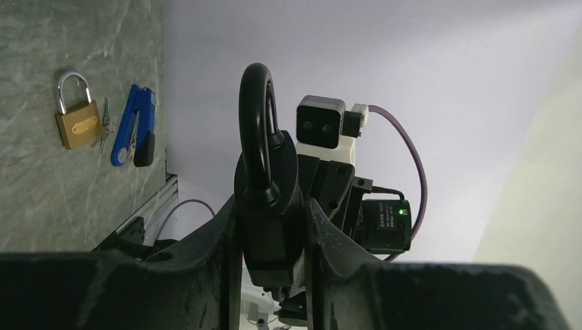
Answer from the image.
Less than 20 cm between the lens and the surface at (61,74)? (yes/no)
Answer: no
I'm trying to tell which is farther from the camera, the surface at (556,265) or the surface at (528,106).
Answer: surface at (556,265)
Estimate depth: the surface at (300,226). (in centimeters) Number only.
Answer: 12.2
Depth to the surface at (538,34), please. (in centimeters) Number only.
Answer: 63.2
does the surface at (224,20) sit closer to the lens than the surface at (167,200) does
(yes/no)
Answer: yes
What distance is there between the surface at (224,20) and the surface at (61,74)? (in centimeters) Number only.
Answer: 37.8
